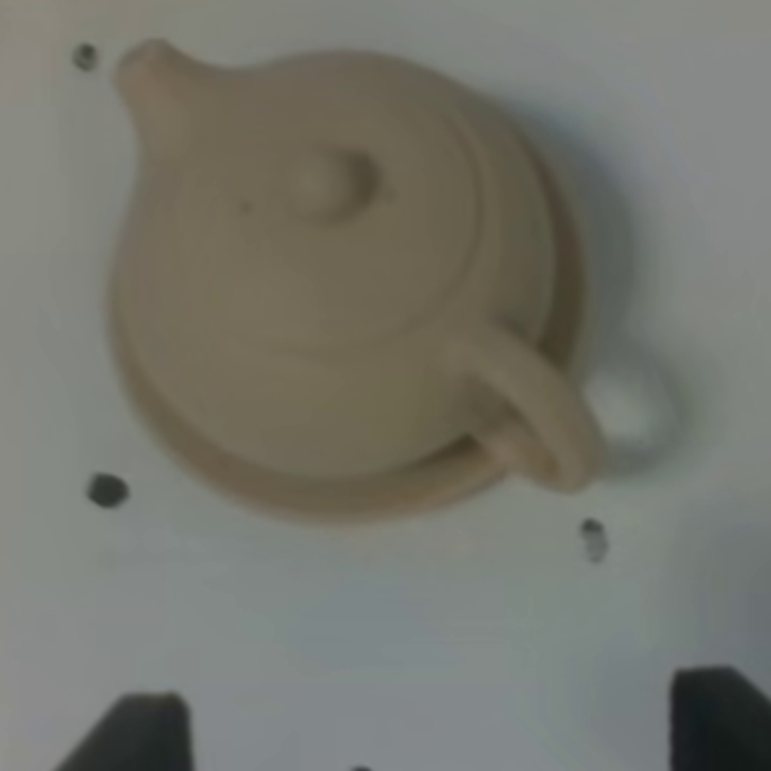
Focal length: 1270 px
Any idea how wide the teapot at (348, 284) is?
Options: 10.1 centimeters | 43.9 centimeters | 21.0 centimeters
10.1 centimeters
